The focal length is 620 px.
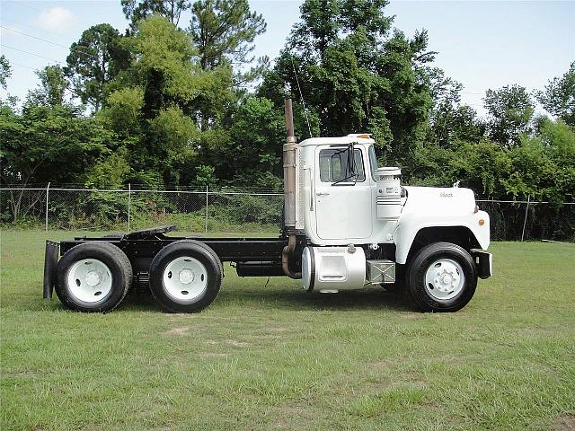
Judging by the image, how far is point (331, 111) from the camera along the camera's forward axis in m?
29.7

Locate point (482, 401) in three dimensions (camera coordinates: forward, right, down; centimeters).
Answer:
(476, 150, 144)

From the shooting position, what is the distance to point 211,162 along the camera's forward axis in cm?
3259

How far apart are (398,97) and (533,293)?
70.9ft

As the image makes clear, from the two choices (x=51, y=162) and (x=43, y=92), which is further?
(x=43, y=92)

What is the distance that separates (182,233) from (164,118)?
424 inches

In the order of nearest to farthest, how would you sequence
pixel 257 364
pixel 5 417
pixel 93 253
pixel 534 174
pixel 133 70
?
pixel 5 417
pixel 257 364
pixel 93 253
pixel 534 174
pixel 133 70

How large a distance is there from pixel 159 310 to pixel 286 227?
222 cm

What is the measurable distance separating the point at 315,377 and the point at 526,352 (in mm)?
2344

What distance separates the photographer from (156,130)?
32.0 meters

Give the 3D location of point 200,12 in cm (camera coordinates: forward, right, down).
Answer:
(3878, -546, -1281)

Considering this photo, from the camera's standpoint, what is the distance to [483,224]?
899cm

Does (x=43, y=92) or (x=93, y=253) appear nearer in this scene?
(x=93, y=253)

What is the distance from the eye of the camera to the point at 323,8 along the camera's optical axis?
31.5 meters

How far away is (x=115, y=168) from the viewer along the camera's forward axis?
1178 inches

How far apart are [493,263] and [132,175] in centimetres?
1980

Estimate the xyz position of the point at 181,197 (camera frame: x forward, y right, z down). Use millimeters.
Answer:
(26094, -4508, -742)

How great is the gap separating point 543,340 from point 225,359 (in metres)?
3.46

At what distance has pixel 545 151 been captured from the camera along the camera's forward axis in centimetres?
2903

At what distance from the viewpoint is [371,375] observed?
5438mm

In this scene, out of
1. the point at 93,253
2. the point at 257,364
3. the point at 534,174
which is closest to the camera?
the point at 257,364

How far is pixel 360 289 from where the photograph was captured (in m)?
11.0
